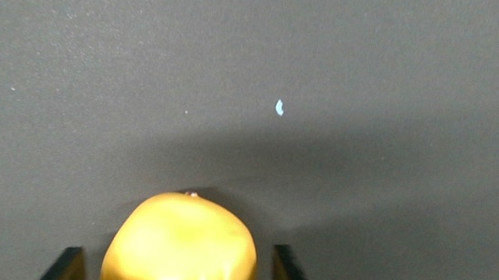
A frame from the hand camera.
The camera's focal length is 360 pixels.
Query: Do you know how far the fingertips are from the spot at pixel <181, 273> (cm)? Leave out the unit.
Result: 3.8
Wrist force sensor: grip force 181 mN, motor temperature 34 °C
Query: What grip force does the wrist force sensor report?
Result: The grip force is 181 mN.
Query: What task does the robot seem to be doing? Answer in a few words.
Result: Grasping a round yellow object
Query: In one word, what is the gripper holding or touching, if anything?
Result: Nothing
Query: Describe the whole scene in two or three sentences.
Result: A shiny, rounded yellow-orange object sits at the bottom of the view on a plain dark grey surface, with the blurry dark tips of a gripper on either side of it. The rest of the surface is mostly empty, apart from a small pale speck and a few tiny dots. Soft shadows fall across the surface.
